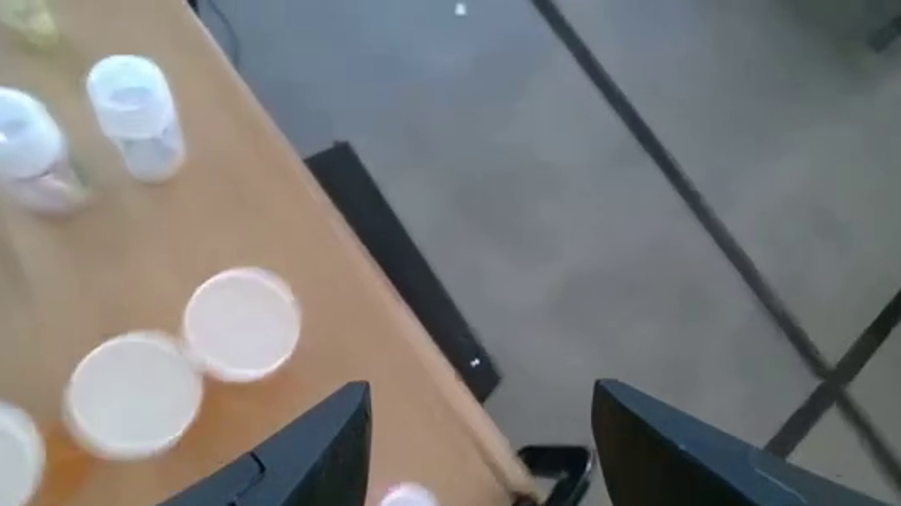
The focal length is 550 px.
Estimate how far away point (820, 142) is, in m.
2.002
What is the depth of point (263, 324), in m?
0.221
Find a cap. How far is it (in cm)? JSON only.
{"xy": [130, 96], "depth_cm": 23.3}
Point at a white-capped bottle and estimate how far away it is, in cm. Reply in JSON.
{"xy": [9, 133], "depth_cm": 22.2}
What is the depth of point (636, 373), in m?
1.524
